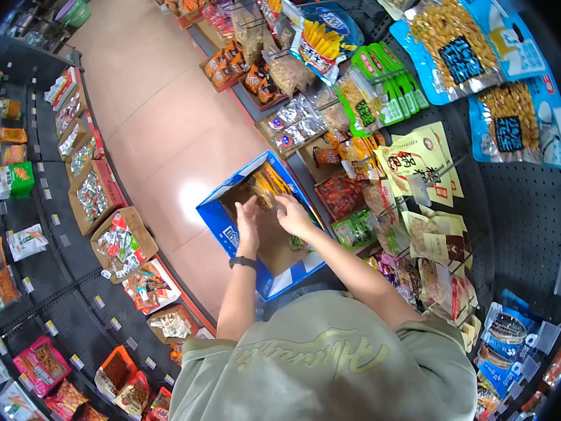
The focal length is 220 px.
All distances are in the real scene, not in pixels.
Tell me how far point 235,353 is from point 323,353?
0.120 meters

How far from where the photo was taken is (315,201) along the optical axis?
1089mm

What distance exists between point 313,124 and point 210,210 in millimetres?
670

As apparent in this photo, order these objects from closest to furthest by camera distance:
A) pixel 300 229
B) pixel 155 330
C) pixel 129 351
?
1. pixel 300 229
2. pixel 129 351
3. pixel 155 330

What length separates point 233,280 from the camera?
0.405m

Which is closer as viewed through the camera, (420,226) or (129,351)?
(420,226)

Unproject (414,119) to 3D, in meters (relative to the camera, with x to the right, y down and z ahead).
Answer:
(0.375, -0.258, 0.479)

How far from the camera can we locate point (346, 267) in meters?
0.374

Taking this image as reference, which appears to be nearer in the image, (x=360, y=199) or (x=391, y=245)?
(x=391, y=245)

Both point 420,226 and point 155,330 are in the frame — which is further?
point 155,330

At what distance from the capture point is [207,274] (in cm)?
127.4

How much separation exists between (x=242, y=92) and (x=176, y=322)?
1383mm

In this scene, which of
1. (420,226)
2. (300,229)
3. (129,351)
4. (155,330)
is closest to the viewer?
(300,229)

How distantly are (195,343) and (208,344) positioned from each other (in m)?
0.023

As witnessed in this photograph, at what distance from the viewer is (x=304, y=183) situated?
104.3 centimetres

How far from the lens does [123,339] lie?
0.794m

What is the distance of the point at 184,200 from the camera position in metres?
1.271

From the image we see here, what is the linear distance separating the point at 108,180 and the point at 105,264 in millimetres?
527

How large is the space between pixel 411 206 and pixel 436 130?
15.19 inches

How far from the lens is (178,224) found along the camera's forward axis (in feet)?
4.225

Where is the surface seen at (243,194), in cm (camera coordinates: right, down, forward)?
(-12.5, -5.4, 72.7)

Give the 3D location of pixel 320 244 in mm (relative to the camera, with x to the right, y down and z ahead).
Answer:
(79, 66, 414)

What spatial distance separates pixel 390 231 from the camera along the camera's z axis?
2.619 ft
